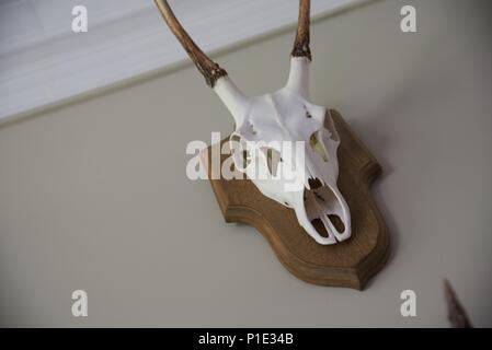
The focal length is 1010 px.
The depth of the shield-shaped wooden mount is 94.8 centimetres.
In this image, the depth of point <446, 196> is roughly 97.5 centimetres.
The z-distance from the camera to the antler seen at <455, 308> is 72.4 centimetres.
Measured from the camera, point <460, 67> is 110.3 centimetres away.
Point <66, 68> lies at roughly 118.2 centimetres from the camera.
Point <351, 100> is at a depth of 111.0 centimetres.
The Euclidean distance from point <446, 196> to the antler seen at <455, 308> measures 26.6 centimetres.
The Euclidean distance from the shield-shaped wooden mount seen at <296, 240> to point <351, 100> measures 22.7 centimetres.
